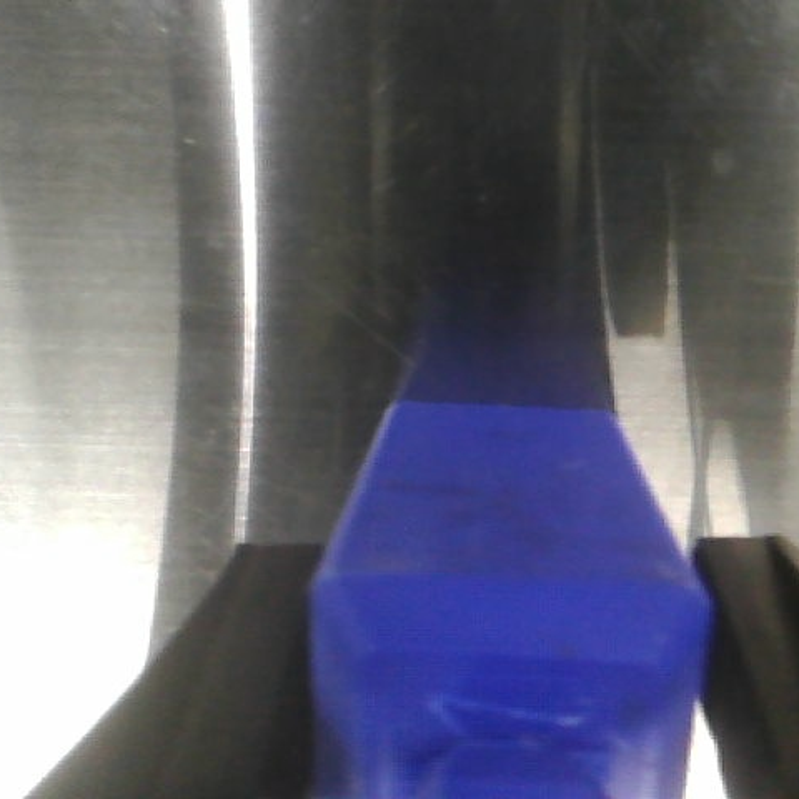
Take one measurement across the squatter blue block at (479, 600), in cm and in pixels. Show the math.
Real span ≈ 4.1 cm
Endpoints: (312, 600), (708, 600)
Apparent span = 708 - 312 = 396 px
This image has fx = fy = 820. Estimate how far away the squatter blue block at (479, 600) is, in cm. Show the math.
Depth = focal length * real span / apparent span = 820 * 4.1 / 396 = 8.5 cm
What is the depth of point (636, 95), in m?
0.148
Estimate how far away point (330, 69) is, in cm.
14.7
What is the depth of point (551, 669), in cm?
7.9
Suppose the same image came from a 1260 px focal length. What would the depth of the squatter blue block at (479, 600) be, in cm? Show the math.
Depth = focal length * real span / apparent span = 1260 * 4.1 / 396 = 13.0 cm
